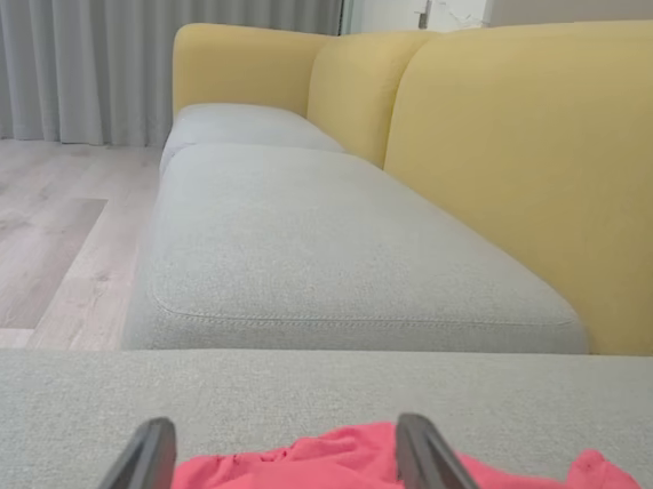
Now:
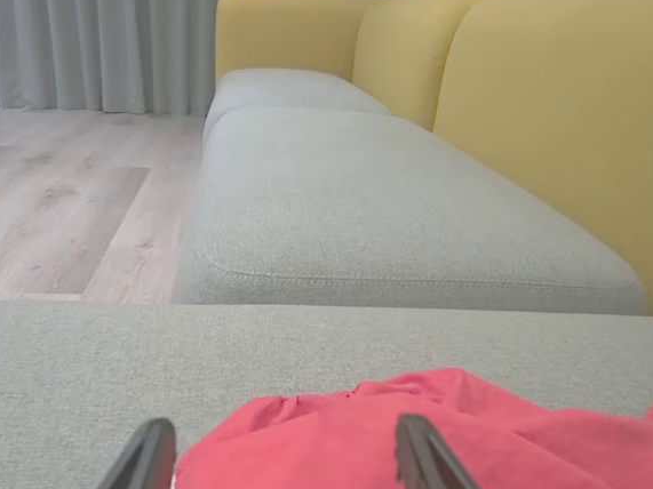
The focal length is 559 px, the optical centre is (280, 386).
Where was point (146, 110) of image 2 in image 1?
[104, 141]
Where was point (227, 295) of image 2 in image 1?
[176, 337]
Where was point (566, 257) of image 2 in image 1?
[508, 295]
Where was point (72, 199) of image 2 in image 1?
[27, 231]
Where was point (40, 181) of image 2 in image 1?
out of view
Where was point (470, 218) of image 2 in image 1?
[416, 258]
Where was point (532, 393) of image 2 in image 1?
[469, 441]
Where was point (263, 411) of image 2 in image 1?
[198, 473]
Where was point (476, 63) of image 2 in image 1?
[422, 104]
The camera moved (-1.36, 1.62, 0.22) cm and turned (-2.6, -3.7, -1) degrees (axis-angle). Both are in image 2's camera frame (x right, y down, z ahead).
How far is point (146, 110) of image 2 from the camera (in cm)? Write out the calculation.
Same point in image 1: (104, 141)
Lens distortion: small
With the camera's turn undone = (104, 141) rotated by (2.6, 3.7, 1) degrees = (144, 112)
Shift in x = 144 - 146 = -2 px, too small to triangulate
Depth by eye ≈ 342.3 cm
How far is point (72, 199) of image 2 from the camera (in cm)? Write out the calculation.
Same point in image 1: (27, 231)
Lens distortion: small
With the camera's turn undone = (27, 231) rotated by (2.6, 3.7, 1) degrees = (69, 204)
Shift in y = 204 - 199 = 5 px, too small to triangulate
Depth by eye ≈ 188.2 cm
